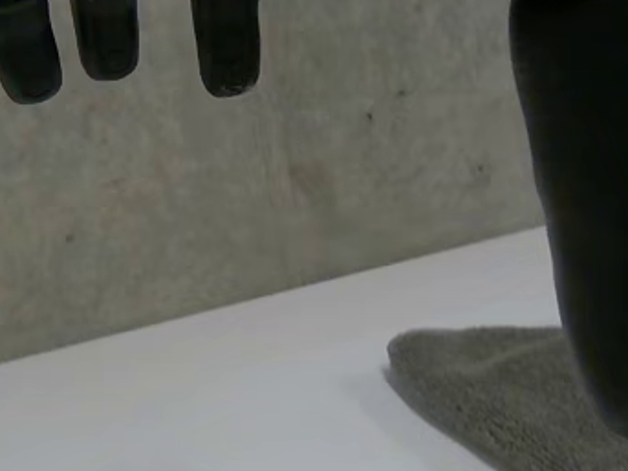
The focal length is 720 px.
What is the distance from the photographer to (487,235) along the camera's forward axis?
789mm

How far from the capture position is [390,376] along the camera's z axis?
19.59 inches

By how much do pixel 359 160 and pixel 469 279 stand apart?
0.522ft

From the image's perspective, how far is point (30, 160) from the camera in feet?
2.077

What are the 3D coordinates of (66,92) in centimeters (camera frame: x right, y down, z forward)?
(-22.0, -12.7, 63.3)

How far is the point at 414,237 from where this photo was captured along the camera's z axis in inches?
30.09

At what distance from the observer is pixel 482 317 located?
1.919ft

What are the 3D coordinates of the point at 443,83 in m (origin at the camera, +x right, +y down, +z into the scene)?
(0.127, -0.149, 0.745)

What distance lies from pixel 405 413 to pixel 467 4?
0.453 meters

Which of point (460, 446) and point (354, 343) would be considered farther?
point (354, 343)

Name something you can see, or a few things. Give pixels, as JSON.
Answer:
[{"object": "towel", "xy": [610, 442]}]

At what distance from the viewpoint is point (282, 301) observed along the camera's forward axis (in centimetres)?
69.3

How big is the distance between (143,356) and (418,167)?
33.8 cm

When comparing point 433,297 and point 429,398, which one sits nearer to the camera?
point 429,398

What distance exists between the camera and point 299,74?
697 mm

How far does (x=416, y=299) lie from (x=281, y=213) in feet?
0.527

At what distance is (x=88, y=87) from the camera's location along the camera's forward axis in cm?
63.7

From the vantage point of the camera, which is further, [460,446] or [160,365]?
[160,365]
